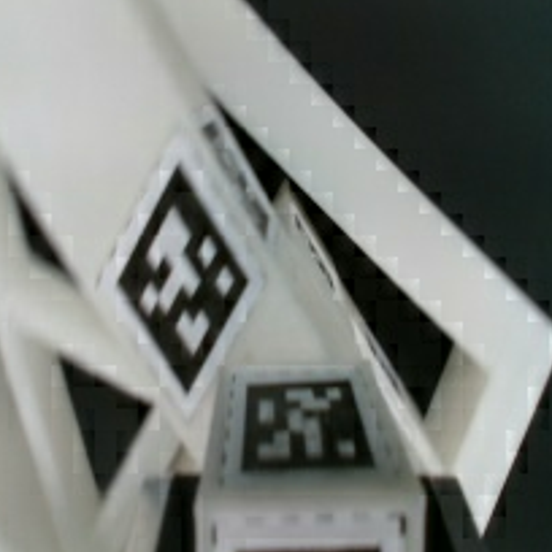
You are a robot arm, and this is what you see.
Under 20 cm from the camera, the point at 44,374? Yes.
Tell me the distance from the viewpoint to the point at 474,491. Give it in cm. ~16.5 cm.
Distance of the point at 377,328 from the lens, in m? ~0.188 m.
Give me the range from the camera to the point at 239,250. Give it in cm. ~8.6 cm.
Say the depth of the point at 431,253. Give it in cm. ~15.5 cm.
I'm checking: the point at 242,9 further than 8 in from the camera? No.
